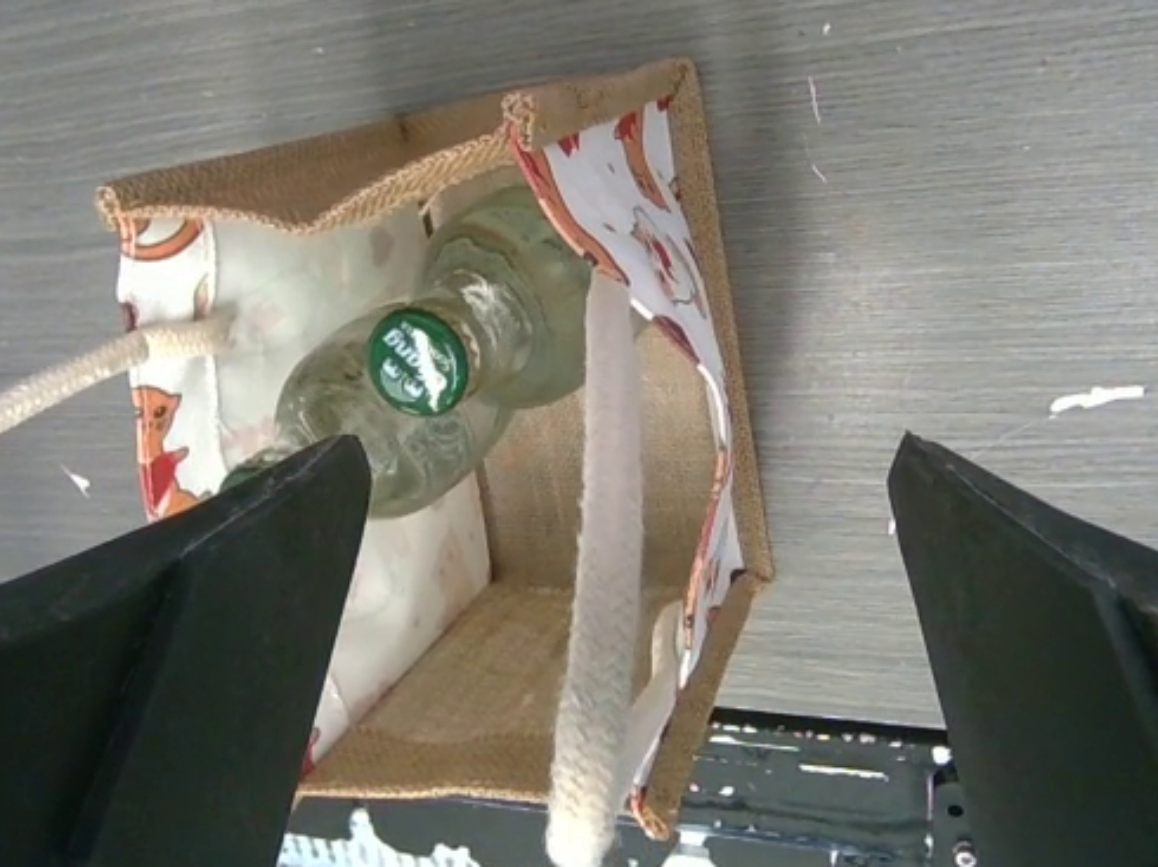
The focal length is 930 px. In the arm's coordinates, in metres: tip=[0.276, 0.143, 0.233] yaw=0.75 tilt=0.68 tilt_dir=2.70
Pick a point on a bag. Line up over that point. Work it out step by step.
Bag: pixel (261, 249)
Spot straight below the gripper: (650, 430)
Error right in the image ~ -0.160 m
Error up in the image ~ 0.012 m
Image right, in the arm's axes = (cos(yaw), sin(yaw)) = (cos(0.75), sin(0.75)) = (0.732, 0.682)
Image up, in the arm's axes = (-sin(yaw), cos(yaw)) = (-0.682, 0.732)
Move = error right * image right + error up * image up = -0.160 * (0.732, 0.682) + 0.012 * (-0.682, 0.732) = (-0.125, -0.100) m
Target = tip + move = (0.276, 0.143) + (-0.125, -0.100) = (0.151, 0.043) m
Distance to move = sqrt((-0.125)**2 + (-0.100)**2) = 0.160 m
Already lined up (within 0.02 m)? 0.160 >= 0.02, so no
